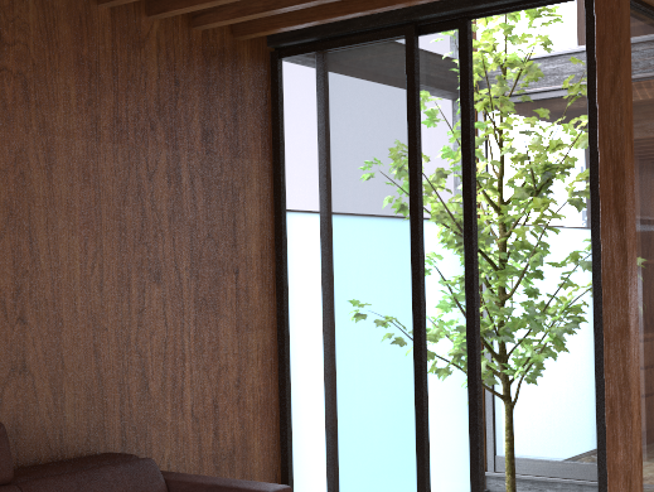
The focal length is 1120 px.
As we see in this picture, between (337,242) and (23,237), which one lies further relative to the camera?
(337,242)

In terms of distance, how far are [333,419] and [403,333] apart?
21.4 inches

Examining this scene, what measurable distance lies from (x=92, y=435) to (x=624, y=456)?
6.59ft

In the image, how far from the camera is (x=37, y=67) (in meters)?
4.06

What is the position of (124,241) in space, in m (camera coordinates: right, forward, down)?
(-0.81, 4.40, -0.02)

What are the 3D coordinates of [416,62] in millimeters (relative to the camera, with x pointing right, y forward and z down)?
(375, 4821, -778)

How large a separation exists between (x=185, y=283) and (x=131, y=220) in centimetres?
41

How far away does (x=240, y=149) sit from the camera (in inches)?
198

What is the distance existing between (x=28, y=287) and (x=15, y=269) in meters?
0.09

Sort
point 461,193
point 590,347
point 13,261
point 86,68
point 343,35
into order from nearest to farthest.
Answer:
point 13,261 → point 86,68 → point 461,193 → point 343,35 → point 590,347

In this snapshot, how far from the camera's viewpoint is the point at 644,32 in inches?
187

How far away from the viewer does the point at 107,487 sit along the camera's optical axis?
12.6ft

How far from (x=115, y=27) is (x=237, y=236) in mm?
1103

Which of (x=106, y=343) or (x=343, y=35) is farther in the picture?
(x=343, y=35)

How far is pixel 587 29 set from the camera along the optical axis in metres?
4.43

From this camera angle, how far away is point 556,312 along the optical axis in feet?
19.2

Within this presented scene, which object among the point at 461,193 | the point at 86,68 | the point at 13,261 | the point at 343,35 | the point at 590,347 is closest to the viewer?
the point at 13,261

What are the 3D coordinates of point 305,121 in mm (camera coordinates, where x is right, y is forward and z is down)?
(-102, 5152, -568)

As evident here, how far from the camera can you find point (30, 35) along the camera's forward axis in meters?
4.05

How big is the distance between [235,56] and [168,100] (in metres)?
0.52

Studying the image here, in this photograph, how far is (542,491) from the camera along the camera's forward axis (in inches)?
263

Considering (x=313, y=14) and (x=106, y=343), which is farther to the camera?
(x=313, y=14)

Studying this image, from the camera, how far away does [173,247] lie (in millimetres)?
4640
